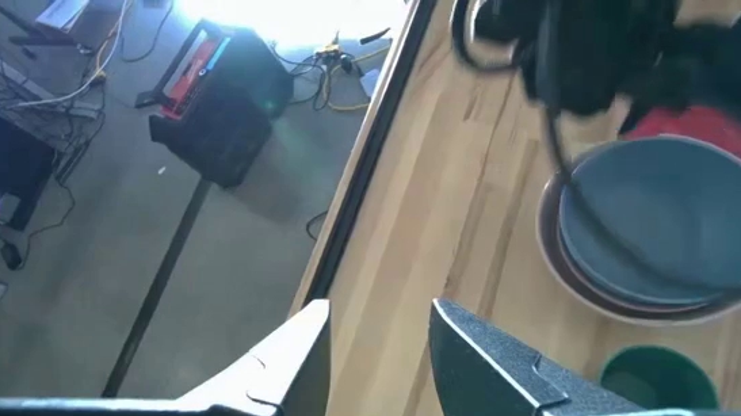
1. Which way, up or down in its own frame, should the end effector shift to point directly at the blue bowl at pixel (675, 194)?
In the gripper's frame, the vertical direction toward the blue bowl at pixel (675, 194) is down.
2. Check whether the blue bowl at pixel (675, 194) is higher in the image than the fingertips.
Yes.
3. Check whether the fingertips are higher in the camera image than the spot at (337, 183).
No.
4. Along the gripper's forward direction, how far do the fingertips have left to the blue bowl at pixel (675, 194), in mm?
The fingertips would draw even with the blue bowl at pixel (675, 194) after a forward move of 300 mm.
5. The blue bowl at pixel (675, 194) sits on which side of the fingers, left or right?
With respect to the fingers, the blue bowl at pixel (675, 194) is located on the right.
